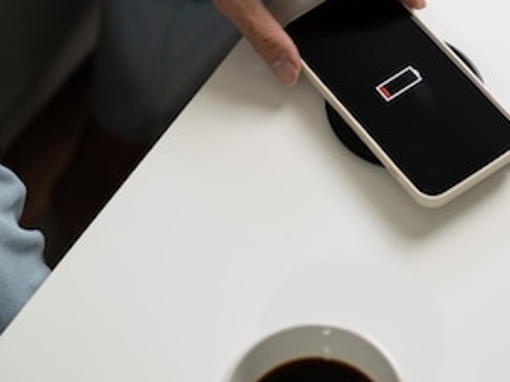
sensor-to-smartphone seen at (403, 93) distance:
89.5 cm
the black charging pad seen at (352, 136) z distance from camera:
89.3 cm
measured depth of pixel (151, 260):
86.0 cm
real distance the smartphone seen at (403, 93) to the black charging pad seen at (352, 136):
4.0 cm
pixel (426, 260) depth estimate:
86.4 cm
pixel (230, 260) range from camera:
86.0 cm
